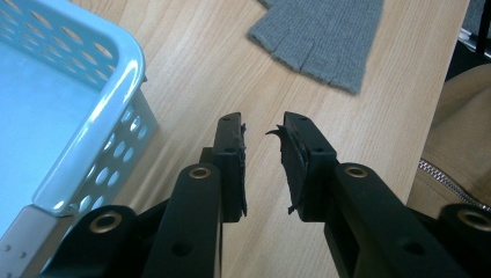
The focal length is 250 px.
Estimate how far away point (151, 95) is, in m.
0.17
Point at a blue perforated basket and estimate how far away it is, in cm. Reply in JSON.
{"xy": [122, 74], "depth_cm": 8.8}
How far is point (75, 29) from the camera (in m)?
0.10
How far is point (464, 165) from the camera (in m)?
0.19
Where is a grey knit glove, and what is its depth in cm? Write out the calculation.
Location: (324, 39)
Edge pixels: (262, 17), (370, 47)
Size in pixels = √((370 - 262)² + (47 - 17)²) = 112 px
True size ≈ 9.1 cm
Distance = focal length × true size / size in pixels = 250 × 9.1 / 112 = 20.3 cm
